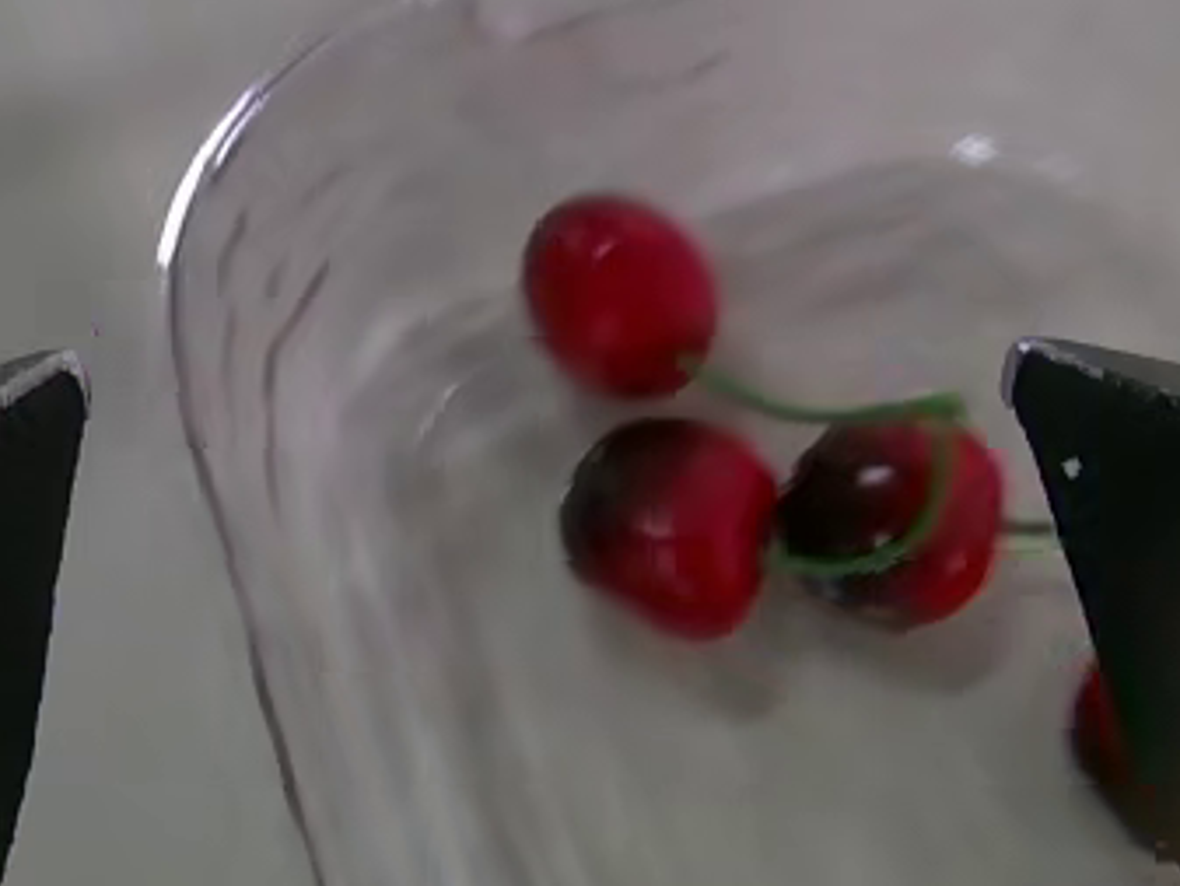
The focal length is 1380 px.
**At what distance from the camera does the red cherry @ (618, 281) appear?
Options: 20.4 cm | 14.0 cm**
20.4 cm

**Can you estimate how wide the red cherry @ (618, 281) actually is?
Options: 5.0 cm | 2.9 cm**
2.9 cm

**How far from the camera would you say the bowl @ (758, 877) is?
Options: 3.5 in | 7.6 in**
7.6 in

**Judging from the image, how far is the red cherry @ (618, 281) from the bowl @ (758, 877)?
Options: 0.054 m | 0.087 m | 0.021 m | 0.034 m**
0.087 m

